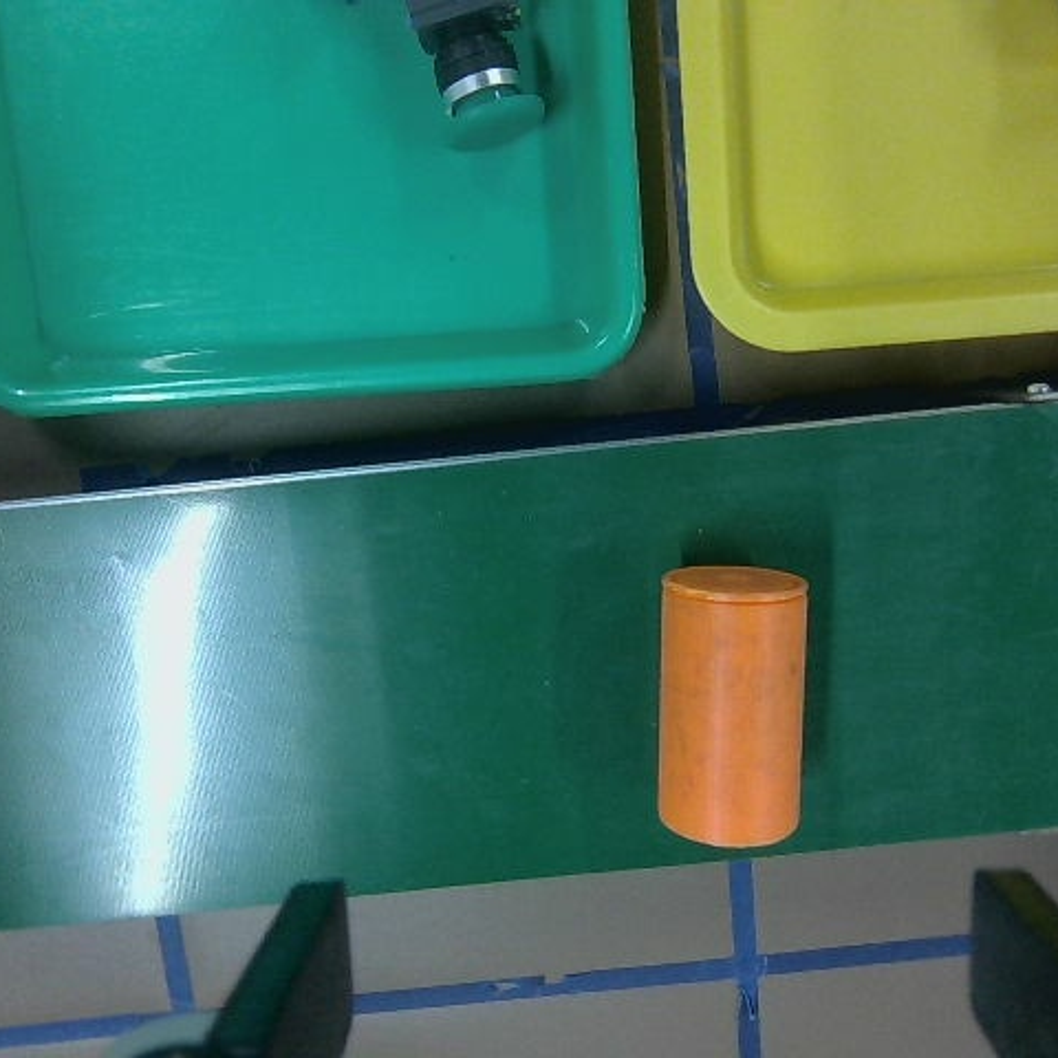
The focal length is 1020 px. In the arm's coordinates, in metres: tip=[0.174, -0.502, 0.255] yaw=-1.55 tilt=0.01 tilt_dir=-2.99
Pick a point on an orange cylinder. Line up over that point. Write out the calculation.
Orange cylinder: pixel (732, 618)
Going straight down, the gripper lands at: (614, 642)
Gap right in the image ≈ 0.035 m
Gap up in the image ≈ 0.015 m
Image right, in the arm's axes = (cos(yaw), sin(yaw)) = (cos(-1.55), sin(-1.55)) = (0.021, -1.000)
Image up, in the arm's axes = (-sin(yaw), cos(yaw)) = (1.000, 0.021)
Move = gap right × image right + gap up × image up = 0.035 × (0.021, -1.000) + 0.015 × (1.000, 0.021) = (0.016, -0.035) m
New position = tip + move = (0.174, -0.502) + (0.016, -0.035) = (0.190, -0.537) m
Length of the move = √(0.016² + (-0.035)²) = 0.038 m
Lined up to begin with (within 0.02 m)? 0.038 ≥ 0.02, so no
